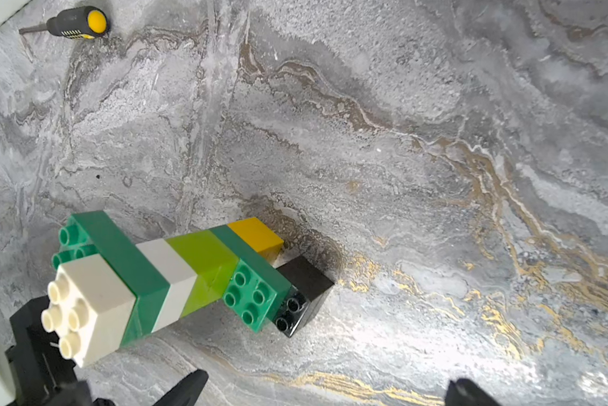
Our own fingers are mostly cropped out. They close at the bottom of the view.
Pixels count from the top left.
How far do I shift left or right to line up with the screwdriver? left: 19 centimeters
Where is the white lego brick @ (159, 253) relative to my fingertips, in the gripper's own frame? left: 7 centimeters, down: 3 centimeters, forward: 10 centimeters
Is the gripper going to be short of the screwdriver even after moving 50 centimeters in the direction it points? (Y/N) N
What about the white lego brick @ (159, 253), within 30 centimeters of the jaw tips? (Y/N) Y
